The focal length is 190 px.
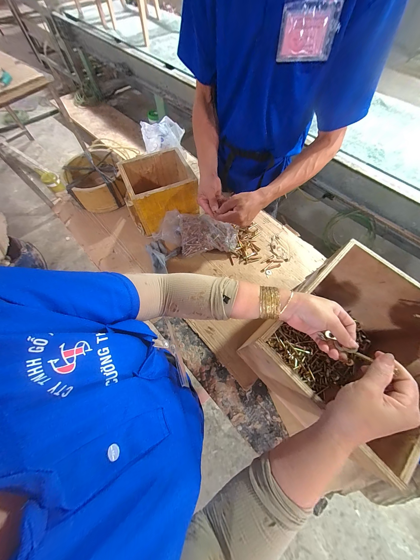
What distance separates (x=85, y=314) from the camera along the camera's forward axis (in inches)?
7.94

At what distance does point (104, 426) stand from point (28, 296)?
13.1 centimetres

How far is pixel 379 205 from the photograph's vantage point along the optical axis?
45.47 inches

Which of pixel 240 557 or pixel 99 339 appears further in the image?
pixel 240 557

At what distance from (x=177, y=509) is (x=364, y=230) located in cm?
210.4

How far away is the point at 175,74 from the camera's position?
1612mm

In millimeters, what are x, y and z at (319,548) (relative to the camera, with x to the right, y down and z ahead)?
(535, 1311, 937)

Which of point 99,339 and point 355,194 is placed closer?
point 99,339

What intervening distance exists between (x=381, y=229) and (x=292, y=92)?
164.9 centimetres

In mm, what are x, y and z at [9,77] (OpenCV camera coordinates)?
(-1221, -1229, 1166)

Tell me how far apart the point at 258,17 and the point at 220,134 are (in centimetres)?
23.6

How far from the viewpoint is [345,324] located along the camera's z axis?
310 millimetres

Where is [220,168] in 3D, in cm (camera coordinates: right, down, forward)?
(4.1, -42.2, 72.8)

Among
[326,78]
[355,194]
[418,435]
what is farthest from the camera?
[355,194]

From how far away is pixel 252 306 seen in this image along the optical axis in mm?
303

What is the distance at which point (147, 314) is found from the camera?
0.289 m

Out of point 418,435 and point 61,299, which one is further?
point 418,435

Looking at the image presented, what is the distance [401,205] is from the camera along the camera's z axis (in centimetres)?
107.6

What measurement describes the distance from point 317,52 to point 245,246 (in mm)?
462

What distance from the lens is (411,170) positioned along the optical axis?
1.092 metres

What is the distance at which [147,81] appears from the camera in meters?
1.826

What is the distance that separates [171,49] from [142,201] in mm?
2187

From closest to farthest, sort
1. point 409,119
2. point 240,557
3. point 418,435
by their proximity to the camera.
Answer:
point 240,557, point 418,435, point 409,119
